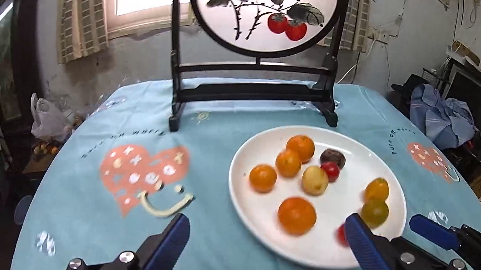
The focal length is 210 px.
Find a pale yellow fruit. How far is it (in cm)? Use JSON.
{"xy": [314, 180], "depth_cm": 26.1}
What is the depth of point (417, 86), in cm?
87.1
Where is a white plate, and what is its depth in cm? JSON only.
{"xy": [337, 257], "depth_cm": 20.7}
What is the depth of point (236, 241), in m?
0.219
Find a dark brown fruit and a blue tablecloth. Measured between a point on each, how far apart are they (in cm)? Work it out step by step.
Dark brown fruit: pixel (332, 158), depth ~ 31.4 cm
Blue tablecloth: pixel (98, 220), depth ~ 19.6 cm
Offset across the image ~ 33.5 cm
Depth offset = 31.4 - 19.6 = 11.8 cm
Straight-line distance = sqrt(offset across the image**2 + depth offset**2) = sqrt(33.5**2 + 11.8**2) = 35.5 cm
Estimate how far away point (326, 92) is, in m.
0.455
